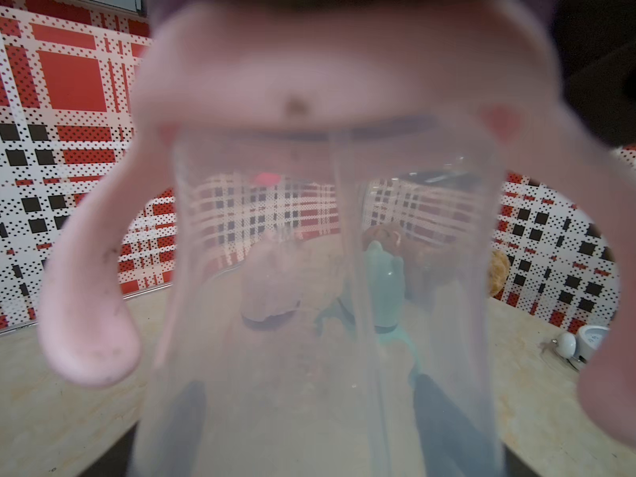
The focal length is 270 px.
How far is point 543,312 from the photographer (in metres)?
0.593

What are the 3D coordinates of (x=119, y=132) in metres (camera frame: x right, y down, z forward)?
(-0.343, -0.170, 0.445)

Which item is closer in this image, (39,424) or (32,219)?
(39,424)

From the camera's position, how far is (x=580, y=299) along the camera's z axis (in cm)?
54.2

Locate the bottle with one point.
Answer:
[334,289]

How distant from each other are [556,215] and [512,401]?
1.247 feet

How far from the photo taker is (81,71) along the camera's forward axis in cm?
38.9

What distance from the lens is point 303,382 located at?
0.382 feet

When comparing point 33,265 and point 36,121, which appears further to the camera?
point 33,265

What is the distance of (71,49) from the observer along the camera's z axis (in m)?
0.374

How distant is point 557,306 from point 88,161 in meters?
0.922

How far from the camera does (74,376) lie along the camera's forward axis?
61mm

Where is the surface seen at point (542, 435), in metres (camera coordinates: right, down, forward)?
(0.256, 0.211, 0.319)

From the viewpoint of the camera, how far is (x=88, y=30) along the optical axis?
0.379 m

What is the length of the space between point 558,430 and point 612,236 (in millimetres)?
383

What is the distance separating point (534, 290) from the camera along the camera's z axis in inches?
23.61

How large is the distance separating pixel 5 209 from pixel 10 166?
63 mm

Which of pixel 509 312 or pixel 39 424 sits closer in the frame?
pixel 39 424
